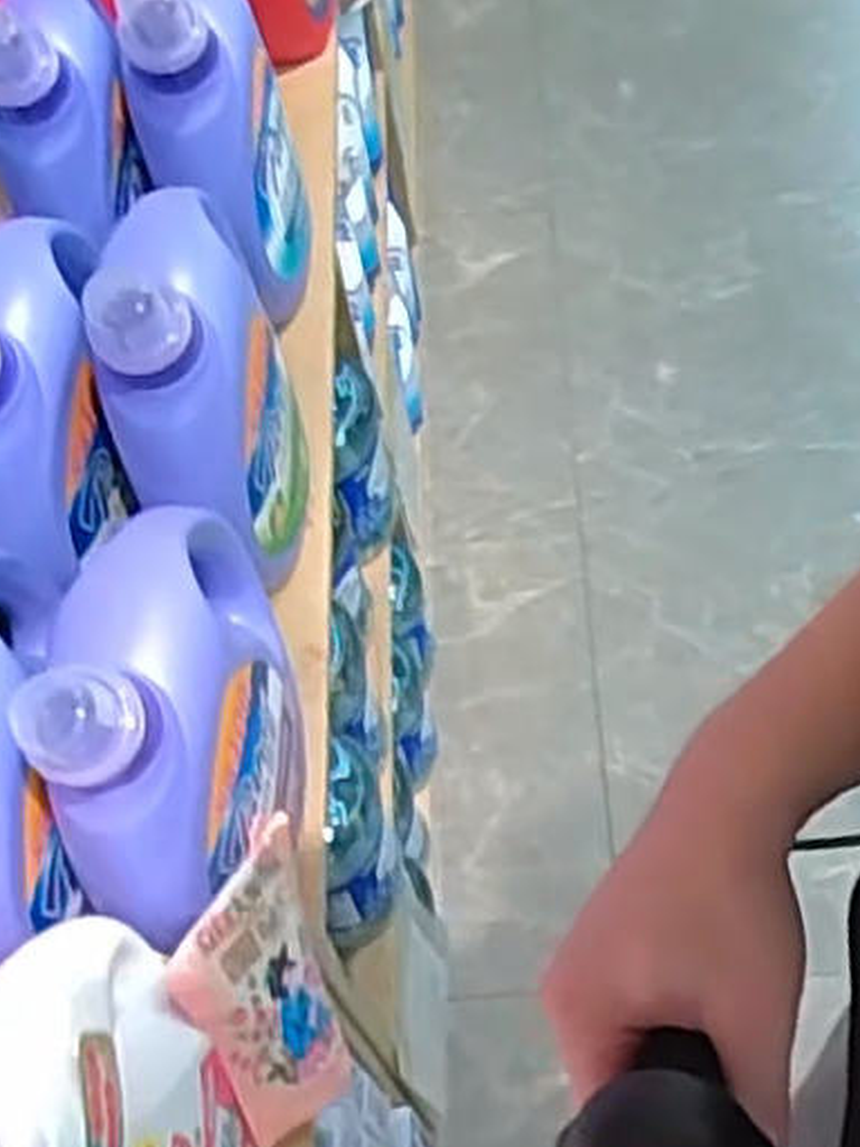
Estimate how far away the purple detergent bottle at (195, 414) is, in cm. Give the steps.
Edge pixels: (152, 190), (271, 590)
Physical size ≈ 26.2 cm
Apparent size = √((271 − 152)² + (590 − 190)²) = 417 px
Focal length ≈ 1380 px
Distance from the camera = focal length × physical size ÷ apparent size = 1380 × 26.2 ÷ 417 = 86.7 cm
